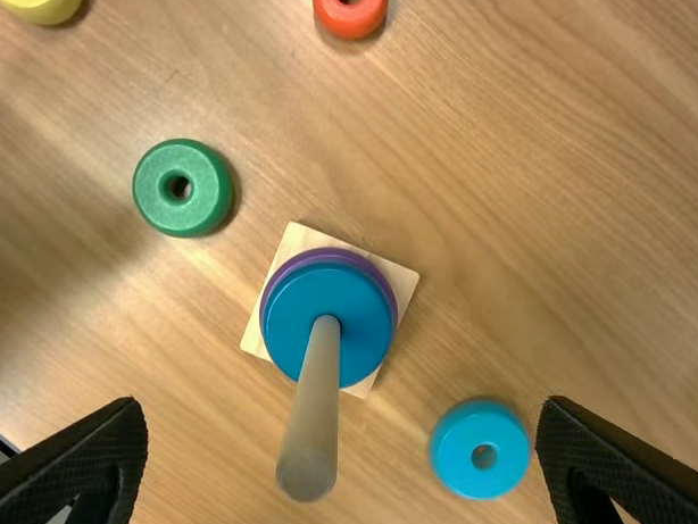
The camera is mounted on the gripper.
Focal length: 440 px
How far is the peg near 308,424 located from the spot at pixel 634,389 in cm? 26.3
Tell me the distance from the viewpoint to the spot at pixel 634,389. [cm] 29.3
Do you think the peg near 308,424 or the spot at pixel 558,156 is closer to the camera? peg near 308,424
Could you estimate how far the spot at pixel 126,337 is from the camera in cm? 28.0
Which is farther away in this picture, the spot at pixel 305,394 or the spot at pixel 209,329? spot at pixel 209,329
